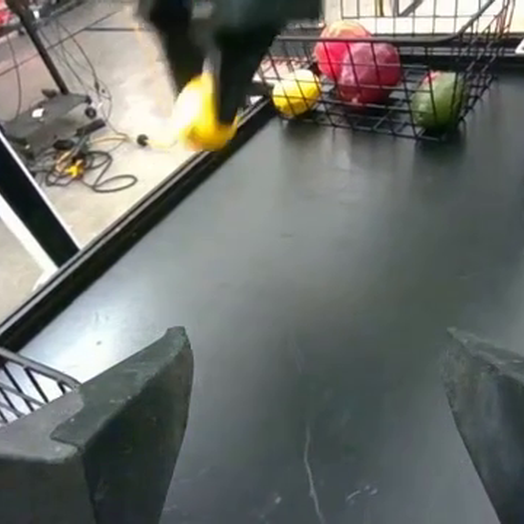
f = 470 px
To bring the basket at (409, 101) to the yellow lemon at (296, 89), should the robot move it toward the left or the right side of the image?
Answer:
Left
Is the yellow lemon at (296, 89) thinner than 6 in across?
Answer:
Yes
